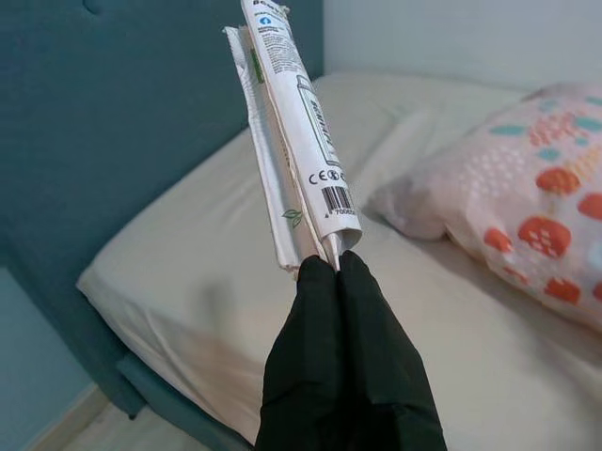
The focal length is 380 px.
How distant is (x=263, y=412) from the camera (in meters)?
0.071

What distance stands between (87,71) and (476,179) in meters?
0.501

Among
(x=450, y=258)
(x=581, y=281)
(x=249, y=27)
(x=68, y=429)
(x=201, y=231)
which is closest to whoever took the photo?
(x=249, y=27)

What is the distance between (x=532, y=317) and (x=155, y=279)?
453 millimetres

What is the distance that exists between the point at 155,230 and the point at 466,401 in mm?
478

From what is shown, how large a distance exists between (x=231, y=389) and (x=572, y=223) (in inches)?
15.40

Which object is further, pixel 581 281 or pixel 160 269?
pixel 160 269

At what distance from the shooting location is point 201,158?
745mm

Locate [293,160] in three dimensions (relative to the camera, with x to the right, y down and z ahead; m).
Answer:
(-0.004, -0.022, 0.131)

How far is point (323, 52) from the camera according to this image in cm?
102.2

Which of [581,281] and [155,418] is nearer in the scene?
[581,281]

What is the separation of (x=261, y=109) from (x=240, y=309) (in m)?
0.336

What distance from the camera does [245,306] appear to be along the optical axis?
1.512ft

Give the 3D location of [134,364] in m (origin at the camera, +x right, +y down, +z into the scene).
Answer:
(-0.281, 0.231, 0.633)

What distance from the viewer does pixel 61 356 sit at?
27.46 inches

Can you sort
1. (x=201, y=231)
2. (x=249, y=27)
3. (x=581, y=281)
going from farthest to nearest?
(x=201, y=231) → (x=581, y=281) → (x=249, y=27)

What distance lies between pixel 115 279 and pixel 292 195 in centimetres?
47.8

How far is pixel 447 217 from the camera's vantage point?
42.9 cm

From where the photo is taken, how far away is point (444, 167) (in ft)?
1.463

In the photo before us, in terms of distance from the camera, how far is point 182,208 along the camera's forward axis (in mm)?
638

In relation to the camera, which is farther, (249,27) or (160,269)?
(160,269)

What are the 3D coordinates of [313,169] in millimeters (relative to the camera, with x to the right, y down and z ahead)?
(3, -18, 126)

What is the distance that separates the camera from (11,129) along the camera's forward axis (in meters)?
0.444
